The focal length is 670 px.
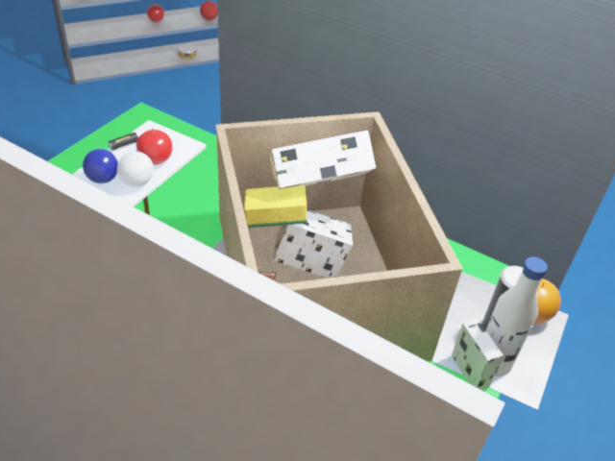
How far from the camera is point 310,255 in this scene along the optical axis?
116.2cm

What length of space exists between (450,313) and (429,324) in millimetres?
164

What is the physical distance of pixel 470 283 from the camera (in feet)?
4.034

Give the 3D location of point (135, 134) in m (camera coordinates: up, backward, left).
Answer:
(0.165, -1.144, 0.297)

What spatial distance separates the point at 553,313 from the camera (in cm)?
113.0

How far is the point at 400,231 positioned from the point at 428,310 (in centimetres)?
18.8

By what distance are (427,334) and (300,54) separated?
2.918 feet

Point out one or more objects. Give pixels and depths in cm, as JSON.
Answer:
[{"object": "sponge", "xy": [275, 206], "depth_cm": 110.5}, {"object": "box", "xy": [477, 354], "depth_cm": 102.7}, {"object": "battery", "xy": [124, 140], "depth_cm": 113.3}, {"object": "bottle", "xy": [516, 314], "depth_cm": 98.6}]

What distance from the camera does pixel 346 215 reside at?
134.0 cm

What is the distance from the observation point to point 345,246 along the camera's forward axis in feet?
3.777

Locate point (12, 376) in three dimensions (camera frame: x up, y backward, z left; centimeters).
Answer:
(-20.7, -93.2, 41.8)

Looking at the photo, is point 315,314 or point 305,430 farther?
point 305,430

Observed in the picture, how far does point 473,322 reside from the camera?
105.0cm

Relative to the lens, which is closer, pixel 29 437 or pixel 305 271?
pixel 29 437

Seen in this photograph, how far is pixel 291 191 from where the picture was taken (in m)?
1.141

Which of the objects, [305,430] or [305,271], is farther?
[305,271]

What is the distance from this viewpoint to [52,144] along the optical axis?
2483 millimetres

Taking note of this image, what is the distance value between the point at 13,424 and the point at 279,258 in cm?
51.6
